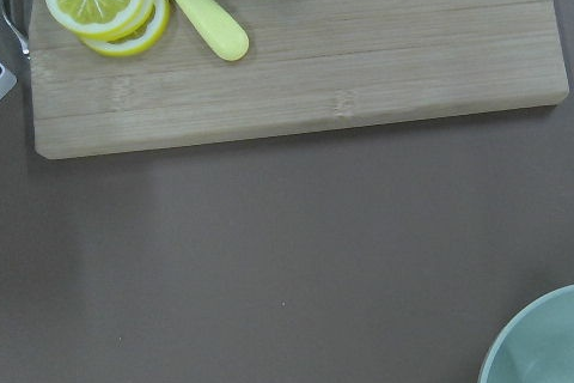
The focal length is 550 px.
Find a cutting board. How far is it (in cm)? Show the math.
Location: (352, 50)
Endpoints: (31, 65), (563, 65)
Size in the image = 563 - 31 = 532 px
Real size ≈ 32.9 cm
Depth = focal length * real size / size in the image = 550 * 32.9 / 532 = 34.0 cm
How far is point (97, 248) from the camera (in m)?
0.339
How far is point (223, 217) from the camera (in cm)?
34.5
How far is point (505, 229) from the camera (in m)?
0.353
